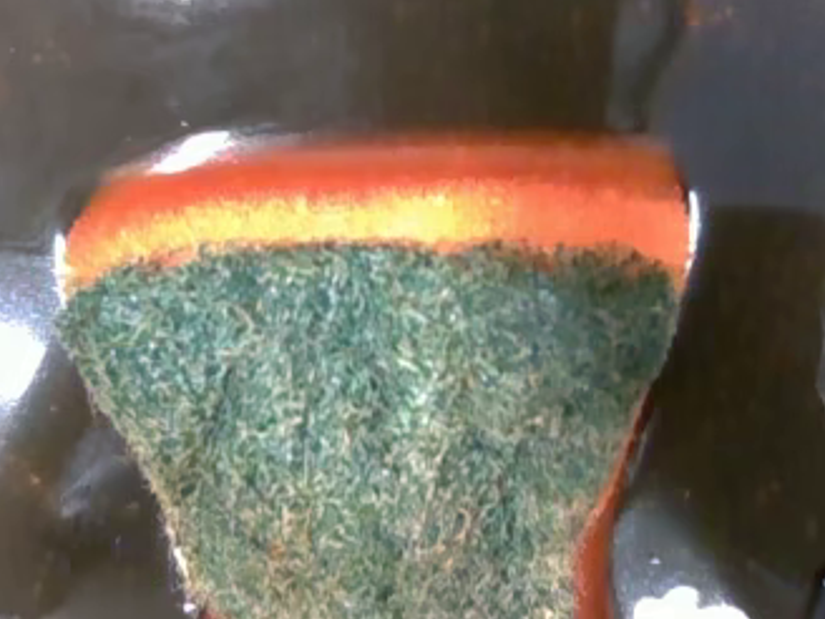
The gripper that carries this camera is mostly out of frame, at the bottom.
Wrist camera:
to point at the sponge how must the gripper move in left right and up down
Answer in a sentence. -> I'd say 0.2 cm left and 3.8 cm up.
